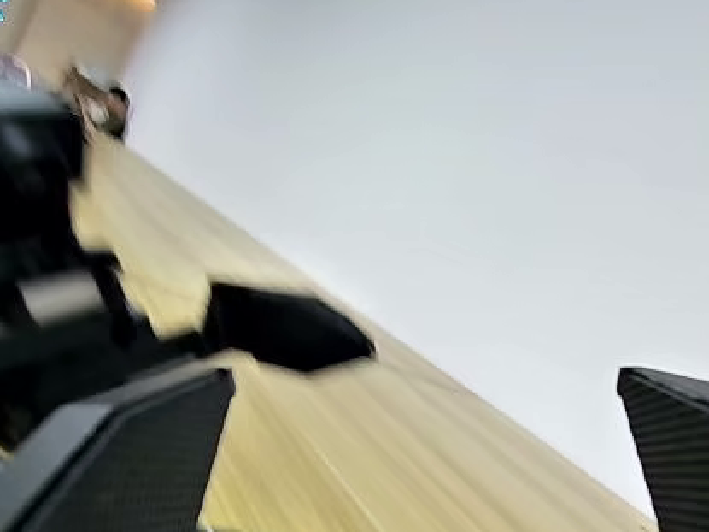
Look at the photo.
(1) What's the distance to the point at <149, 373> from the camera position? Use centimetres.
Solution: 18.2
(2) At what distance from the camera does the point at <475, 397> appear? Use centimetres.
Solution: 79.1
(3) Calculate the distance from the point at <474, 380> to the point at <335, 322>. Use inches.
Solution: 26.2
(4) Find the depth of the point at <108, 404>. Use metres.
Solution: 0.069
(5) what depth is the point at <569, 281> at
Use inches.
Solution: 29.1
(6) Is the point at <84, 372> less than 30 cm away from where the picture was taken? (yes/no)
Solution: Yes.
